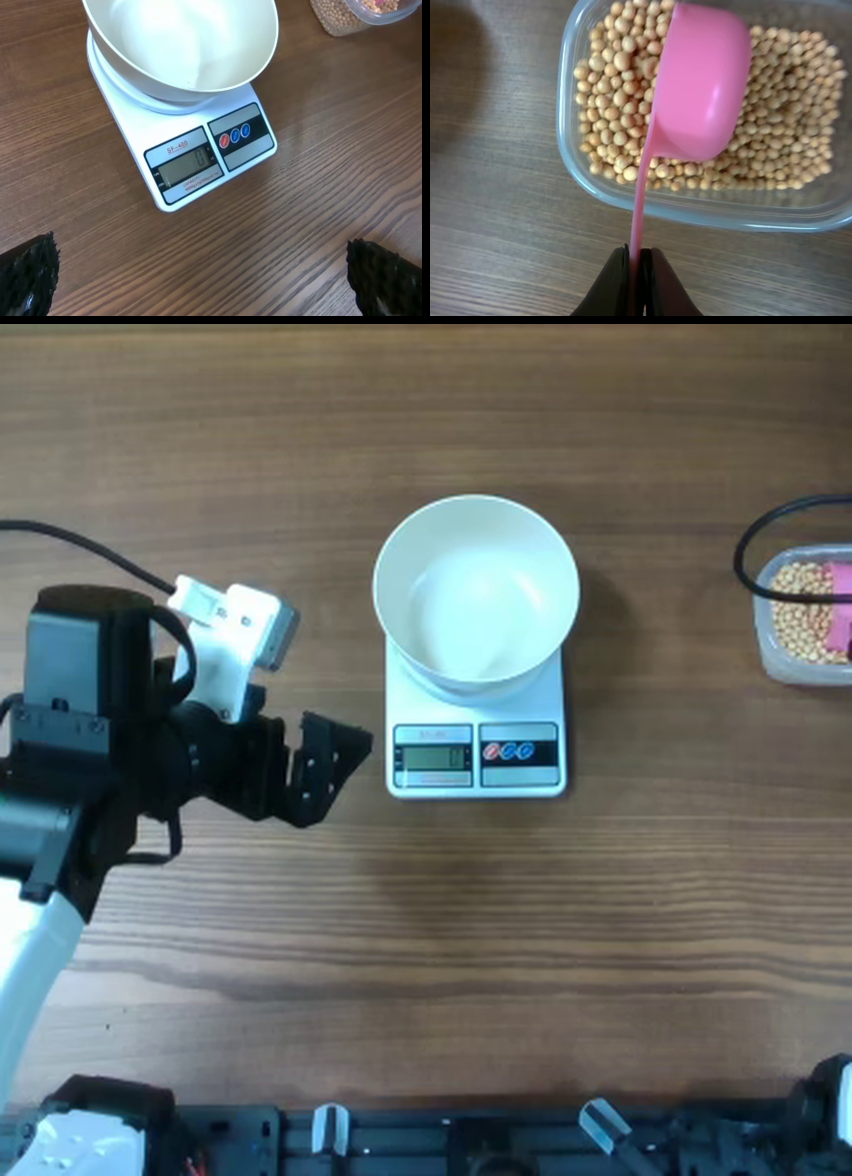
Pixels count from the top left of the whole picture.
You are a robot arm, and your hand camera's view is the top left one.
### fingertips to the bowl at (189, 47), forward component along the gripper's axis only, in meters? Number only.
0.253

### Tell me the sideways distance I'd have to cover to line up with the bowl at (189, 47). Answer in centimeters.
left: 2.0

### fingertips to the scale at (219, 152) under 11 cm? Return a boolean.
False

